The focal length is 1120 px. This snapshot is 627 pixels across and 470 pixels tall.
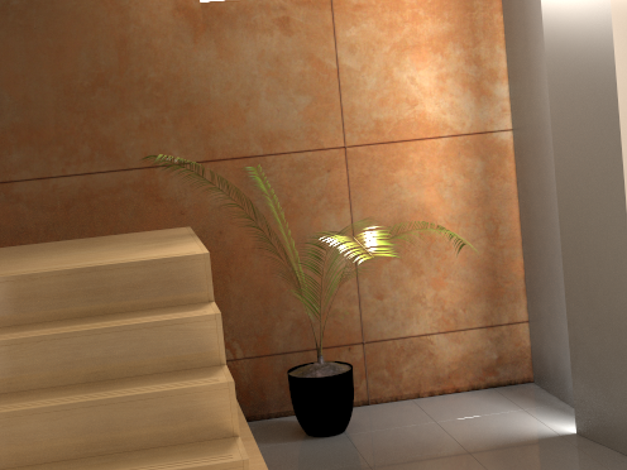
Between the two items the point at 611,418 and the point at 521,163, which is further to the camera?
the point at 521,163

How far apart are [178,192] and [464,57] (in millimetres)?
1468

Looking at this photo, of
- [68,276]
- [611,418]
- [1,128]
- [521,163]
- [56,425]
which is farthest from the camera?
[521,163]

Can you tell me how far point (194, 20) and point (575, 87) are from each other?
1.73m

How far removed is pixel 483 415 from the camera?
4982 mm

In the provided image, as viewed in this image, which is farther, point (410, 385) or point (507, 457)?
point (410, 385)

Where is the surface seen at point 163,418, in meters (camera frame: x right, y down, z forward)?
(-0.48, 0.59, 3.61)

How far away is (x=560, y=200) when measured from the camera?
4474mm

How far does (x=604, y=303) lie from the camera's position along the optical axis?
429 cm

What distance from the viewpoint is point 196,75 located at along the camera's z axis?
4995 mm

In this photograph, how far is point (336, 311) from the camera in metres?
5.22

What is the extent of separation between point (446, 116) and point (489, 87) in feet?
0.81

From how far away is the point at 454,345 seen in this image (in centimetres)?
534

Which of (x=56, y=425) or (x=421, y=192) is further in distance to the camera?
(x=421, y=192)

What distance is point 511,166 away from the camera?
5304 mm

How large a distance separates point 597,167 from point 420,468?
1327 mm

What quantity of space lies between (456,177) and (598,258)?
1116mm

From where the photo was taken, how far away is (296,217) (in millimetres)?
5144

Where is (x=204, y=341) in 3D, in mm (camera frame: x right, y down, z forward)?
(-375, 365, 3858)

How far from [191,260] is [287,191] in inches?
44.8

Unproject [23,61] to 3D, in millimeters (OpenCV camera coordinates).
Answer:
(-1273, -762, 4852)

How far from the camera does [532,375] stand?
5.43 m

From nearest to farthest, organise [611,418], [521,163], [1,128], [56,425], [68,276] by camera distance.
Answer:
[56,425] < [68,276] < [611,418] < [1,128] < [521,163]
